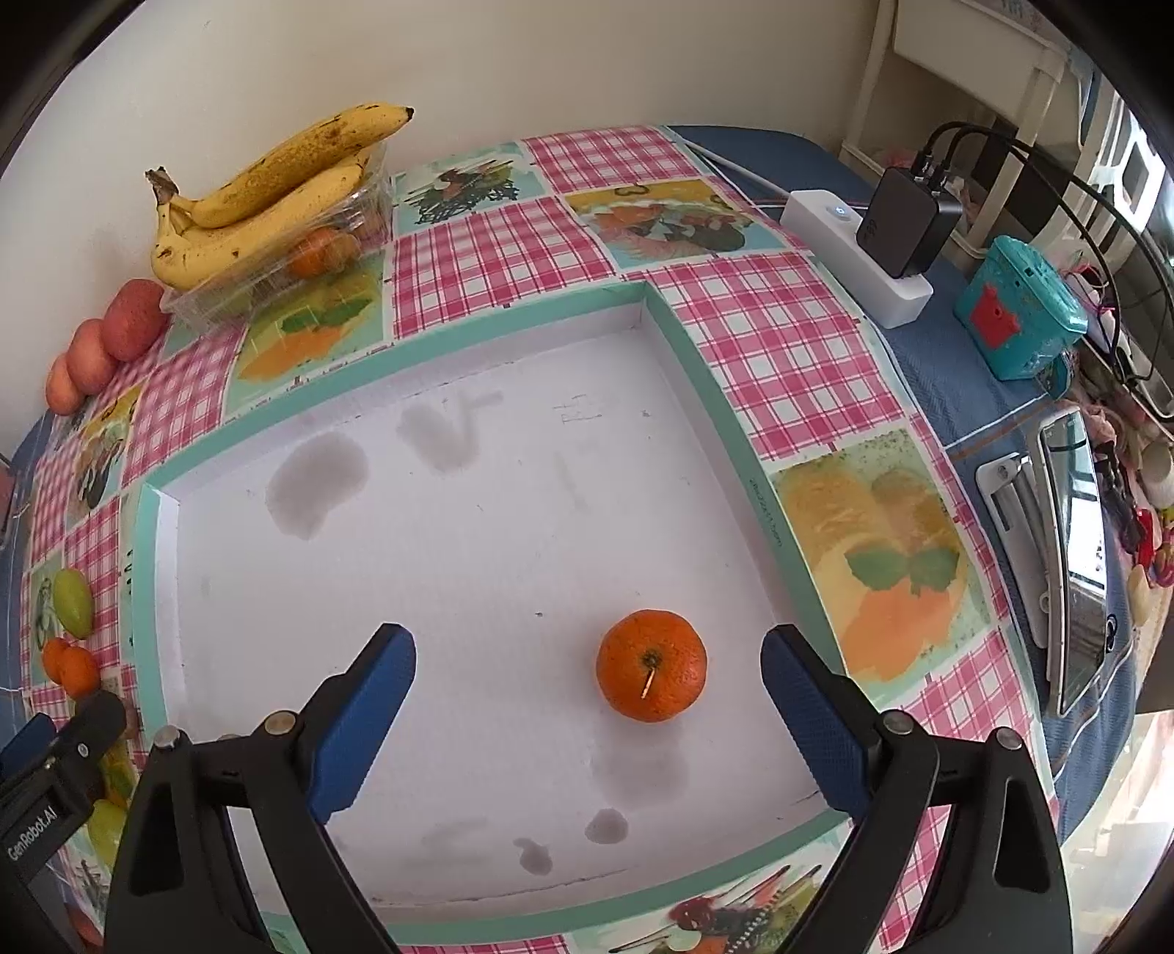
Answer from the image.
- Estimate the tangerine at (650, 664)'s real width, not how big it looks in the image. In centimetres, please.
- 3.5 cm
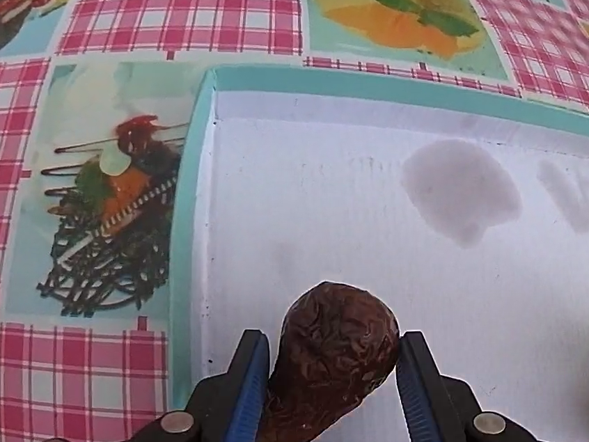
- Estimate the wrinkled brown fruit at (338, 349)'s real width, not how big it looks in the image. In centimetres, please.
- 2.8 cm
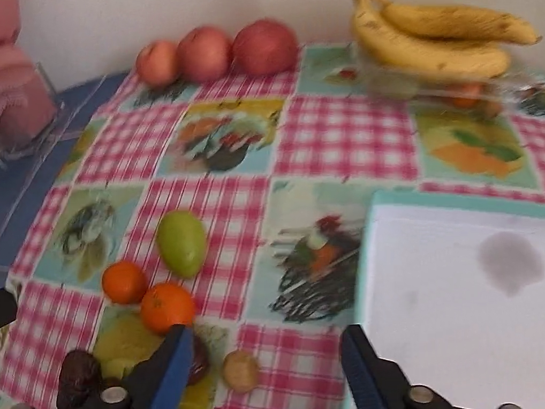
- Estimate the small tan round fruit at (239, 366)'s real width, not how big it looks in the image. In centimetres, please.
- 2.1 cm
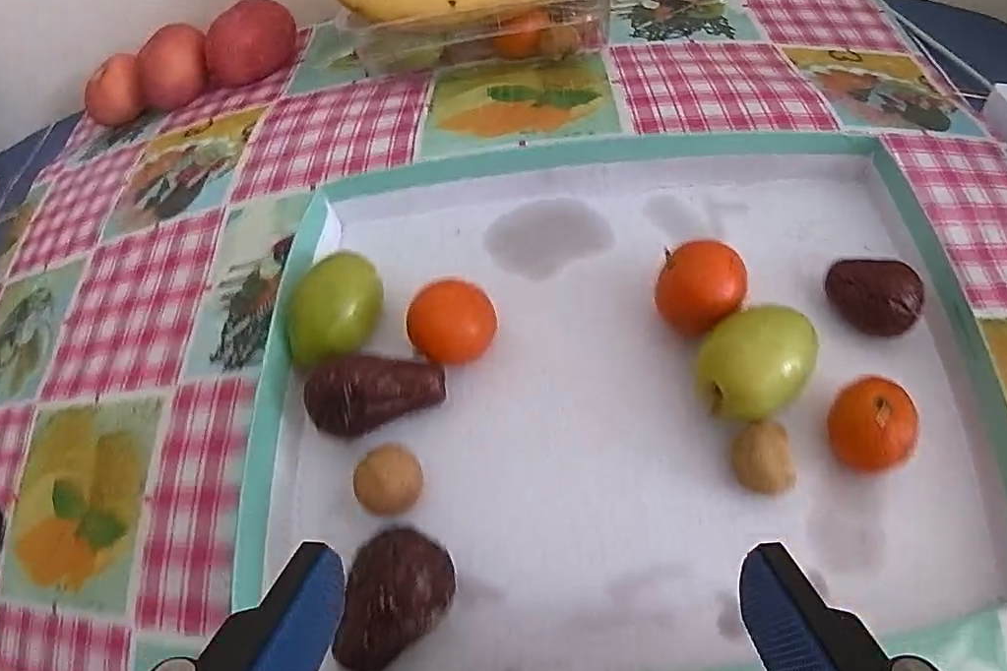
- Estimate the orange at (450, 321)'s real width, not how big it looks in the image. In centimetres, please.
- 3.6 cm
